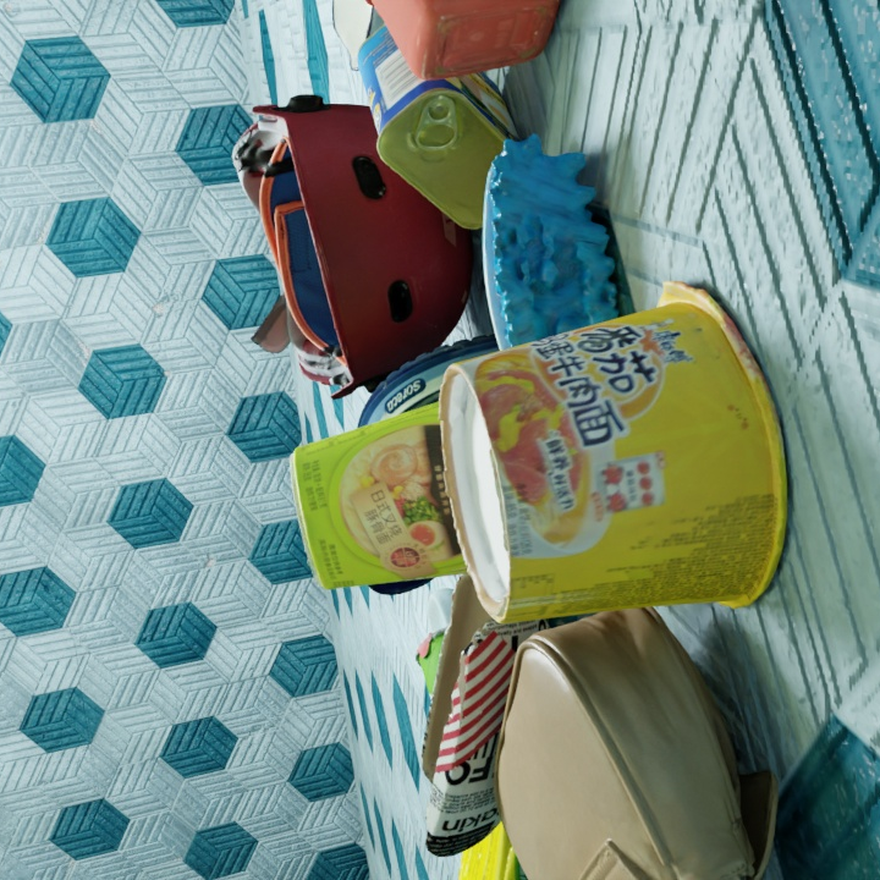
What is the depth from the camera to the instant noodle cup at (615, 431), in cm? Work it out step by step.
Edge pixels: (443, 450), (784, 450)
Actual span parallel to the image plane ≈ 14.4 cm
Apparent span = 784 - 443 = 341 px
Focal length ≈ 1120 px
Depth = focal length * actual span / apparent span = 1120 * 14.4 / 341 = 47.3 cm
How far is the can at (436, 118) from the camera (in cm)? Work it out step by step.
Edge pixels: (379, 30), (478, 229)
Actual span parallel to the image plane ≈ 12.8 cm
Apparent span = sqrt((478 - 379)^2 + (229 - 30)^2) = 222 px
Depth = focal length * actual span / apparent span = 1120 * 12.8 / 222 = 64.6 cm
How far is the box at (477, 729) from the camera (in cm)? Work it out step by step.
Edge pixels: (495, 620), (442, 856)
Actual span parallel to the image plane ≈ 14.0 cm
Apparent span = sqrt((495 - 442)^2 + (856 - 620)^2) = 242 px
Depth = focal length * actual span / apparent span = 1120 * 14.0 / 242 = 64.8 cm
